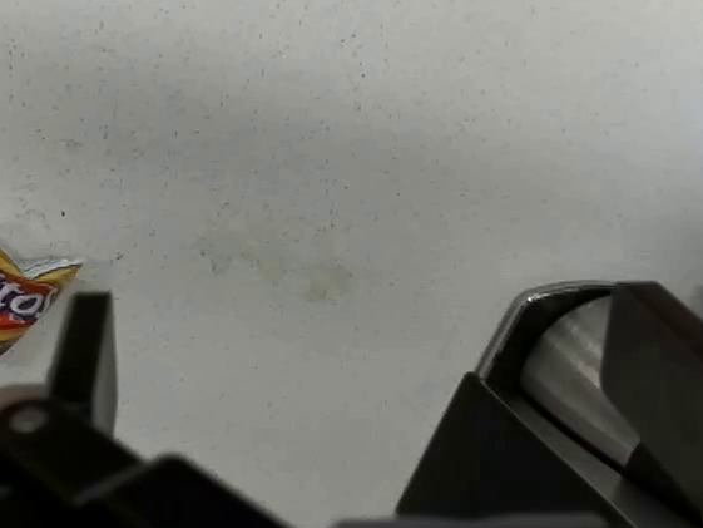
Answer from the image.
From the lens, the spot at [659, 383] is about 15.4 centimeters away.
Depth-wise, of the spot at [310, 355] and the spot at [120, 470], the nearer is the spot at [120, 470].
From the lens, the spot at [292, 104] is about 64.9 centimeters away.
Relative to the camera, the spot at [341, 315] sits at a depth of 75.3 centimeters.
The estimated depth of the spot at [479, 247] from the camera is 76.6 centimeters.
